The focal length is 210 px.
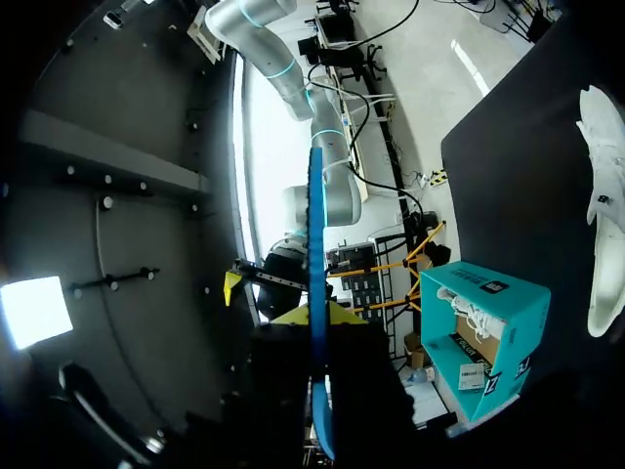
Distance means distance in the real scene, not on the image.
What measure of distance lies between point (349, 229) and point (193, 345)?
2.978 meters

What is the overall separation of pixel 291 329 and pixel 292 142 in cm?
341.1

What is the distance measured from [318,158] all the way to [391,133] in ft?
11.224

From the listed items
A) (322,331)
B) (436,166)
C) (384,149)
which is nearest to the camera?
(322,331)

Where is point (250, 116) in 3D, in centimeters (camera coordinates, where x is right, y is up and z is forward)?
(-122.0, 206.4, 321.8)

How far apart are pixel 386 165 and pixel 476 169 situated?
2.944 m

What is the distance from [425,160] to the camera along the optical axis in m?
2.074

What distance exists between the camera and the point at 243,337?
120.84 inches

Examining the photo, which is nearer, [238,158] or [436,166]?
[436,166]

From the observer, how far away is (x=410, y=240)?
284.0cm

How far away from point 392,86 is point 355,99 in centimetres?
73.2

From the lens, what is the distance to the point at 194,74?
8.856 feet

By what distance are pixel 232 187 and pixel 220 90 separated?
2.173 metres

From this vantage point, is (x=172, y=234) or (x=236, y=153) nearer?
(x=172, y=234)

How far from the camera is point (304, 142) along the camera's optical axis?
3112 mm

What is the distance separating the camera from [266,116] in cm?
318.1

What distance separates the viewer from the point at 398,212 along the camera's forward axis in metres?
2.993

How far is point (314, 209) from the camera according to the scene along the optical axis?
9.5 centimetres

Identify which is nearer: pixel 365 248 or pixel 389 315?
pixel 365 248

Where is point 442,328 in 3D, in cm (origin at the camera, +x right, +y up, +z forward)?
(44.5, -35.1, 56.8)

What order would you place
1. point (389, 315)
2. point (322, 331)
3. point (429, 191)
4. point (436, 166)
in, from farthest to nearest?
point (389, 315), point (429, 191), point (436, 166), point (322, 331)

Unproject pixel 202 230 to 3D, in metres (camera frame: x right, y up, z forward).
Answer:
(-1.928, -0.007, 3.085)

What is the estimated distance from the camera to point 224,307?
3.072m
